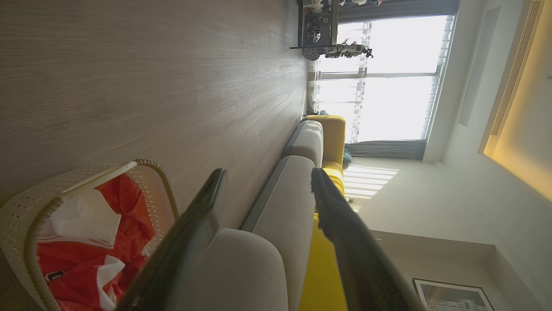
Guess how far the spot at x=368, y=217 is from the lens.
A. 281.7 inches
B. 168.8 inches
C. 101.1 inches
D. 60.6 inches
C.
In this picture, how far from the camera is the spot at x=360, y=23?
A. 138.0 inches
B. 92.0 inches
A.
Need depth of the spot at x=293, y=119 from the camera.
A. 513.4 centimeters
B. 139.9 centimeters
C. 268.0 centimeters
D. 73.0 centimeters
C.
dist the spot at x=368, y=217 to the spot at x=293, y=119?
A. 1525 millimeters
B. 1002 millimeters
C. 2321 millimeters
A.
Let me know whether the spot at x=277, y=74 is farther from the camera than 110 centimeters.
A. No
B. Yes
B.
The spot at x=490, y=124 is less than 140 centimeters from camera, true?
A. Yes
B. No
B.
